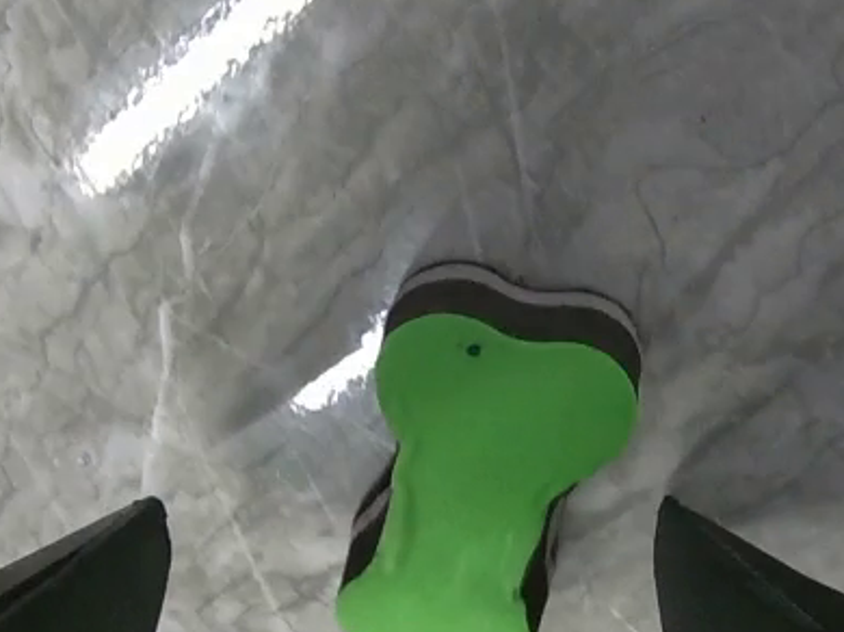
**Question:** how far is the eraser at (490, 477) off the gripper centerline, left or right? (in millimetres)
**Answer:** That's 13 mm to the right.

